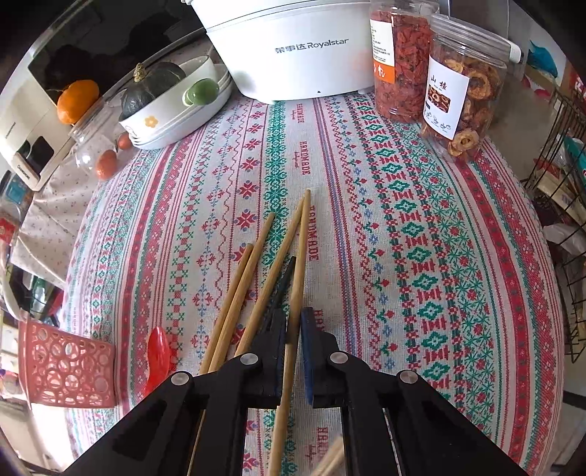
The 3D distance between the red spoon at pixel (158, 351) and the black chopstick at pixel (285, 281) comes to 4.2 inches.
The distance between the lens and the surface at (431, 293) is 4.4 inches.
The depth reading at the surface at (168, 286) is 6.2 inches.
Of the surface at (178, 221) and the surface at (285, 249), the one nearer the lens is the surface at (285, 249).
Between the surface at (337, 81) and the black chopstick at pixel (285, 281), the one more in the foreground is the black chopstick at pixel (285, 281).
